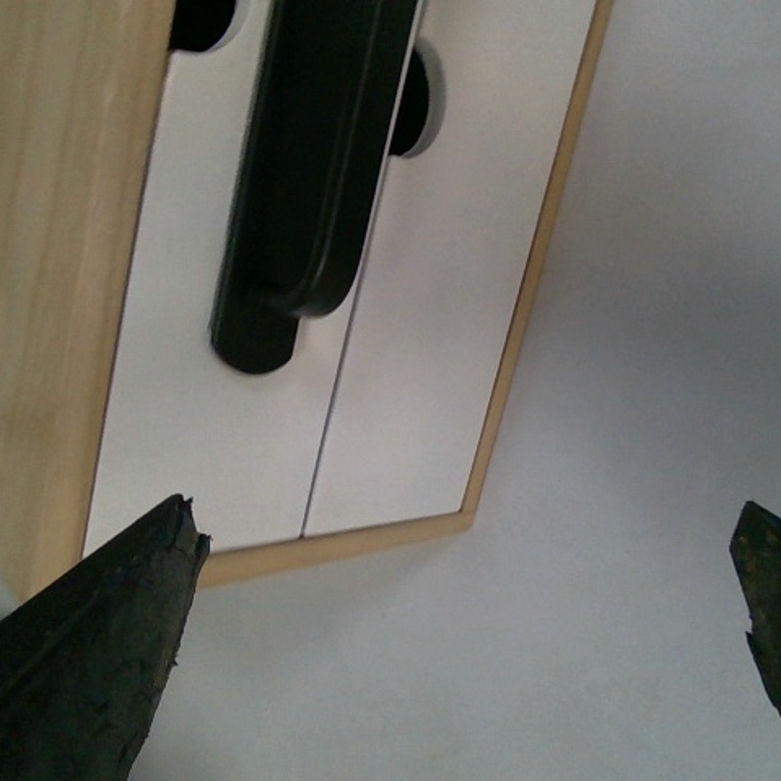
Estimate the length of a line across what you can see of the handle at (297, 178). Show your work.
Physical span ≈ 3.7 cm
Edge pixels: (242, 167), (375, 195)
Span in the image = √((375 − 242)² + (195 − 167)²) = 136 px
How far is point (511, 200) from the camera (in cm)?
27.4
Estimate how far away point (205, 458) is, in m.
0.20
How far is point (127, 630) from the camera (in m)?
0.08
